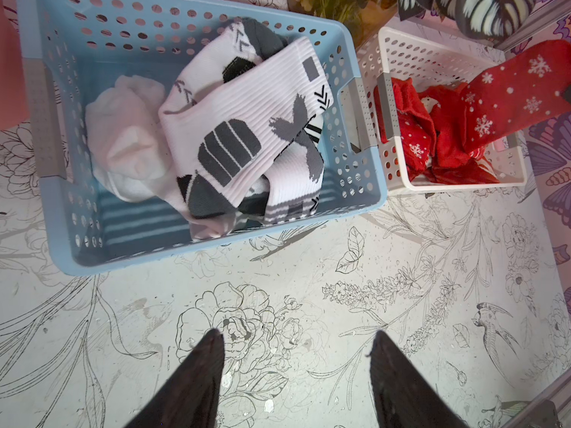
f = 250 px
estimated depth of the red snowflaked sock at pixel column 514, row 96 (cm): 30.6
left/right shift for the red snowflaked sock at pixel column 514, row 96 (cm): 26.1 right
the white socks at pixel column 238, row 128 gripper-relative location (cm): 5.4 left, 3.9 up, 17.2 forward
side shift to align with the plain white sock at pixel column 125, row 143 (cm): 14.0 left
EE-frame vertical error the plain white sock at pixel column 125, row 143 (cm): 3.4 up
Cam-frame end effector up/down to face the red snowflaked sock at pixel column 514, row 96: up
